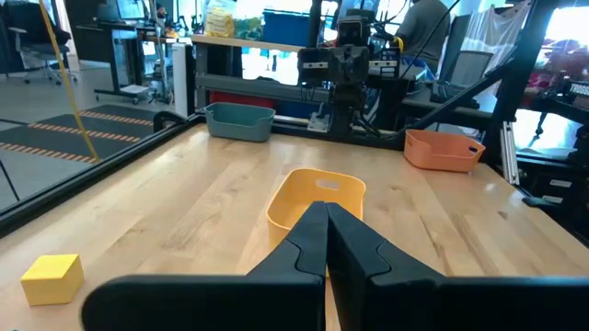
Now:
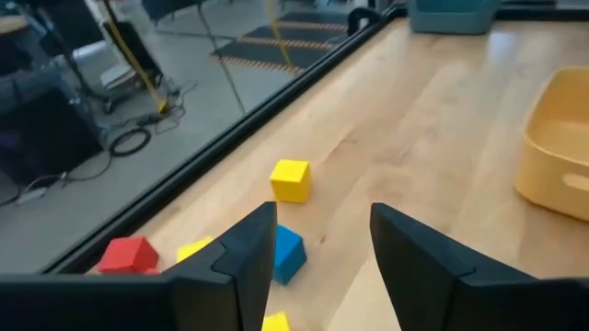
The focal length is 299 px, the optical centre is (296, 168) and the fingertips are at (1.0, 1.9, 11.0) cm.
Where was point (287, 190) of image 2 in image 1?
[45, 290]
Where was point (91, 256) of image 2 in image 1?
out of view
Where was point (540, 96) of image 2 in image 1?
[281, 186]
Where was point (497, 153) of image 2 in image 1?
[262, 231]
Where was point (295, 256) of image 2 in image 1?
out of view
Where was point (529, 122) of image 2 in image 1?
[270, 205]
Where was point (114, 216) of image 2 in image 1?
out of view
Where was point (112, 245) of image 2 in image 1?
out of view
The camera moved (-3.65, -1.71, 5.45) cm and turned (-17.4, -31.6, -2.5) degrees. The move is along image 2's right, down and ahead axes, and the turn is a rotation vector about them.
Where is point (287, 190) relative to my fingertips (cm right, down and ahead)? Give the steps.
Same point in image 1: (45, 290)
Lens distortion: small, but the parallax is too slight for a reliable depth
Estimated depth ~ 28.1 cm
Right of the camera = (x - centre x) * depth / focal length = (287 - 296) * 28.1 / 299 = -0.8 cm
Down from the camera = (y - centre y) * depth / focal length = (190 - 168) * 28.1 / 299 = 2.1 cm
Offset = (right, down, depth) - fingertips = (-0.8, 2.1, 28.1) - (1.0, 1.9, 11.0) = (-1.8, 0.2, 17.1) cm
Is that point where the fingertips would close? no
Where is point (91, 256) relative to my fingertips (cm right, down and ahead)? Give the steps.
Same point in image 1: out of view, so can't triangulate
Estimated depth ~ 26.7 cm
Right of the camera ~ -18.6 cm
Down from the camera ~ 7.9 cm
Offset = (right, down, depth) - fingertips = (-18.6, 7.9, 26.7) - (1.0, 1.9, 11.0) = (-19.6, 6.0, 15.7) cm
Is that point where the fingertips would close? no
